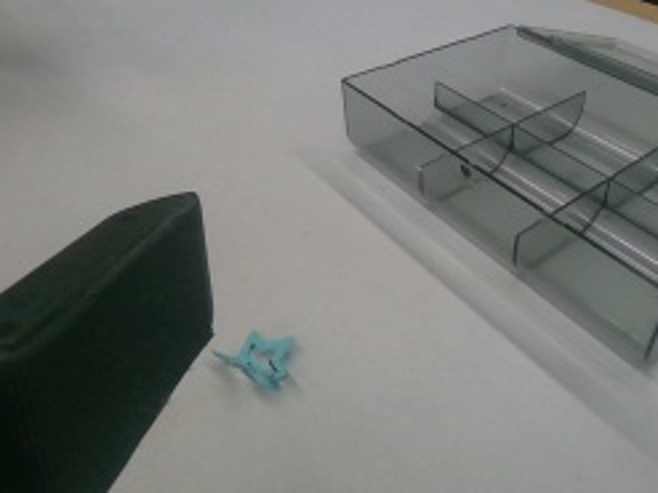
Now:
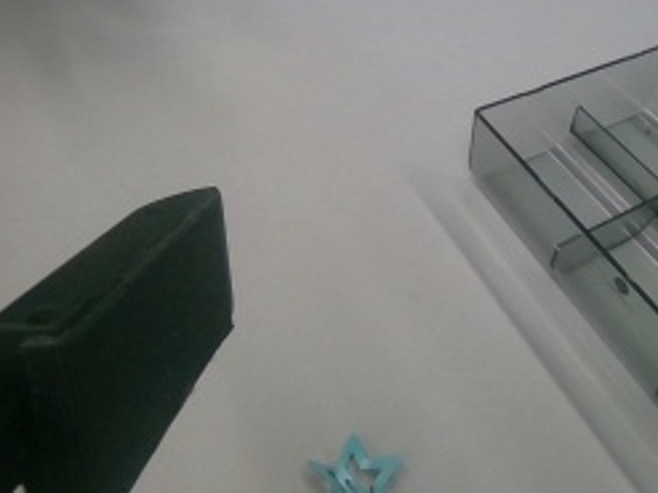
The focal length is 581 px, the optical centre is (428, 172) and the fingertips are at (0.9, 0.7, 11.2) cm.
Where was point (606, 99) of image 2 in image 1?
[461, 77]
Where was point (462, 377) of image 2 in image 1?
[350, 282]
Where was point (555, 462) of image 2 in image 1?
[435, 328]
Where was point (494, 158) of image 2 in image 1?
[366, 117]
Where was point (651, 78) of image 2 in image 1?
[496, 59]
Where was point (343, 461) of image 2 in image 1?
[245, 350]
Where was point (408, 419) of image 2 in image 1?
[303, 314]
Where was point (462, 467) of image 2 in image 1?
[352, 340]
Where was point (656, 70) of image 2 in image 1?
[499, 51]
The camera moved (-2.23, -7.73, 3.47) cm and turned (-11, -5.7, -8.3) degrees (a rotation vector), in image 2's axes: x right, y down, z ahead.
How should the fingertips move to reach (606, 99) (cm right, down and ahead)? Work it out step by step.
Same point in image 1: (461, 77)
Lens distortion: small
Corrected for the turn = (461, 77) rotated by (11, 5.7, 8.3) degrees = (545, -34)
Parallax in y = -34 - 99 = -133 px
Pixels from centre = -34 - 172 = -206 px
Depth = (focal length * move down - pixels from centre * move ahead) / parallax = (581 * (-7.73) - (-206) * 3.47) / (-133) = (-4491.13 - (-714.82)) / (-133) = -3776.31 / (-133) = 28.4 cm
Right of the camera = (x - centre x) * depth / focal length = (606 - 428) * 28.4 / 581 = 8.7 cm
Down from the camera = (y - centre y) * depth / focal length = (99 - 172) * 28.4 / 581 = -3.6 cm
Offset = (right, down, depth) - fingertips = (8.7, -3.6, 28.4) - (0.9, 0.7, 11.2) = (7.8, -4.3, 17.2) cm
Between the fingers? no
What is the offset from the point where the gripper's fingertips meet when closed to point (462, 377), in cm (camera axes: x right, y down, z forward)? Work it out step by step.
Same point in image 1: (350, 282)
Lens distortion: small
Corrected for the turn = (350, 282) rotated by (11, 5.7, 8.3) degrees = (402, 161)
Parallax in y = 161 - 377 = -216 px
Pixels from centre = 161 - 172 = -11 px
Depth = (focal length * move down - pixels from centre * move ahead) / parallax = (581 * (-7.73) - (-11) * 3.47) / (-216) = (-4491.13 - (-38.17)) / (-216) = -4452.96 / (-216) = 20.6 cm
Right of the camera = (x - centre x) * depth / focal length = (462 - 428) * 20.6 / 581 = 1.2 cm
Down from the camera = (y - centre y) * depth / focal length = (377 - 172) * 20.6 / 581 = 7.3 cm
Offset = (right, down, depth) - fingertips = (1.2, 7.3, 20.6) - (0.9, 0.7, 11.2) = (0.3, 6.6, 9.4) cm
Between the fingers? no
